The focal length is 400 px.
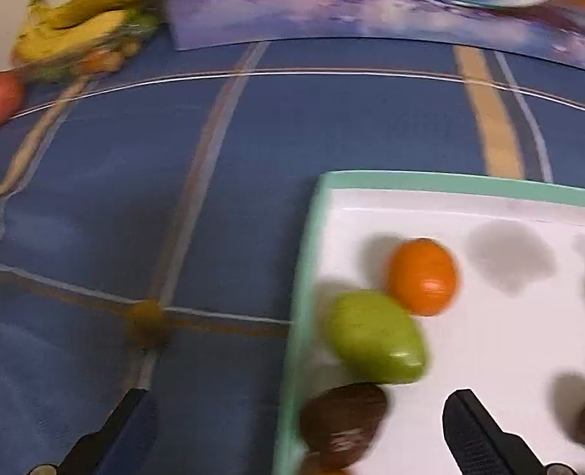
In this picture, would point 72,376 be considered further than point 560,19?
No

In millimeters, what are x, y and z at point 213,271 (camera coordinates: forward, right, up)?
(228, -46, -19)

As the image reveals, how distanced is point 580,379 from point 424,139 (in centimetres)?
18.2

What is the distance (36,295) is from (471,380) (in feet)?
0.933

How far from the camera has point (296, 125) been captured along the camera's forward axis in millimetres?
283

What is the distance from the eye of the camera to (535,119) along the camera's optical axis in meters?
0.257

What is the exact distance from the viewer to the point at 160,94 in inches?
13.47

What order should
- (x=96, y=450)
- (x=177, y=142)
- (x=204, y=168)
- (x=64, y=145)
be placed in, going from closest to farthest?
(x=96, y=450) < (x=204, y=168) < (x=177, y=142) < (x=64, y=145)

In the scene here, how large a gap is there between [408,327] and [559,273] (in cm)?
11.5

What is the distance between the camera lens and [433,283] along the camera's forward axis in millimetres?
173

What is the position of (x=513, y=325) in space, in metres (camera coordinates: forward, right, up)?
(0.181, 0.117, -0.044)

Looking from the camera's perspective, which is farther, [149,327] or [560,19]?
[560,19]

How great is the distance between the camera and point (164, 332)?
0.201 metres

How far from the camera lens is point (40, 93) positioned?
42.1 cm

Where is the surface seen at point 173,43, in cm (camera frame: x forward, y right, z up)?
(41.1, -13.9, 23.3)

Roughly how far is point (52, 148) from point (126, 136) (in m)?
0.093

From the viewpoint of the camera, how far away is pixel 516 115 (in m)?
0.261

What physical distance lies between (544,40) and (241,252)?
1.169 ft

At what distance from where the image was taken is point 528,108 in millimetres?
267

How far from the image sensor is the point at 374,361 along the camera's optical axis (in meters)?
0.156

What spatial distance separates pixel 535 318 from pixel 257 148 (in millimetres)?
211

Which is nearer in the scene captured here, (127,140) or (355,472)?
(355,472)

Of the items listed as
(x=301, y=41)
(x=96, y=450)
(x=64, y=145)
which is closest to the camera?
(x=96, y=450)
